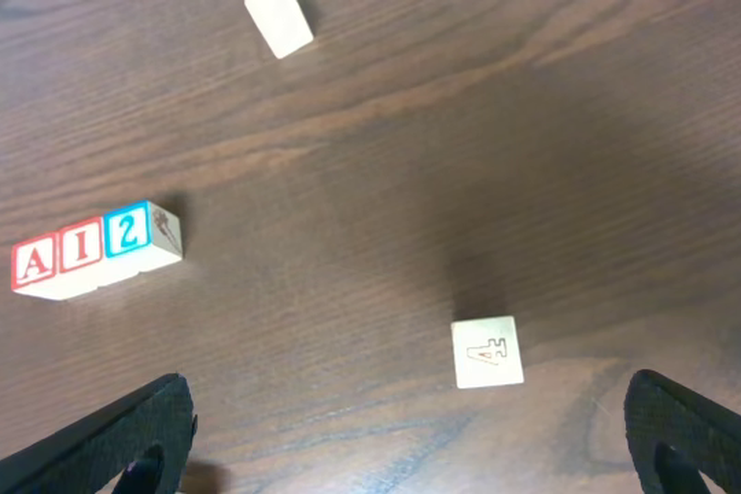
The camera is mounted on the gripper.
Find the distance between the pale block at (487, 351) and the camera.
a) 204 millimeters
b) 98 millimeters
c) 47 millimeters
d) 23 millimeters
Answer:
a)
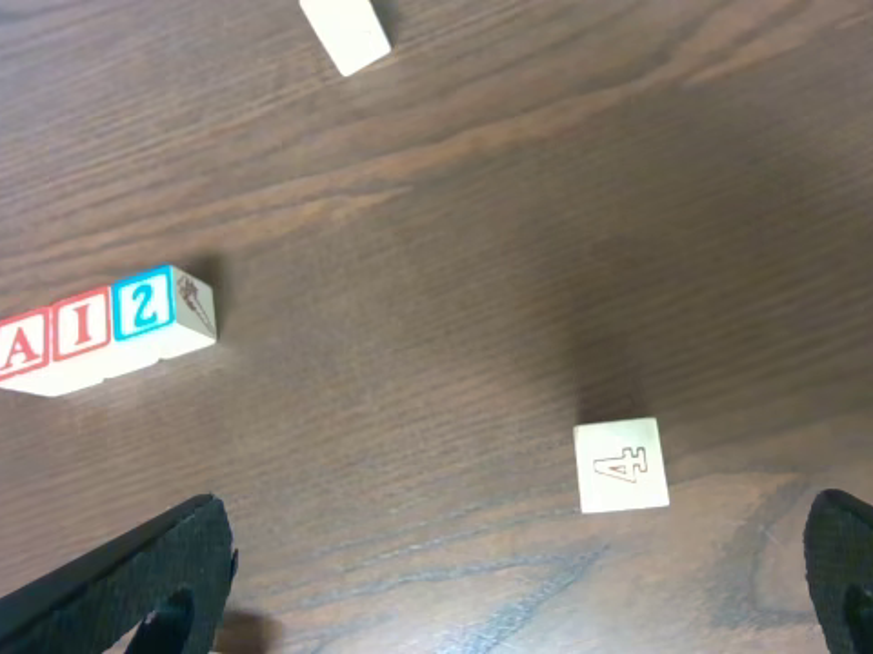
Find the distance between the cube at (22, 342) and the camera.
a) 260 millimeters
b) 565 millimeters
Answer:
a)
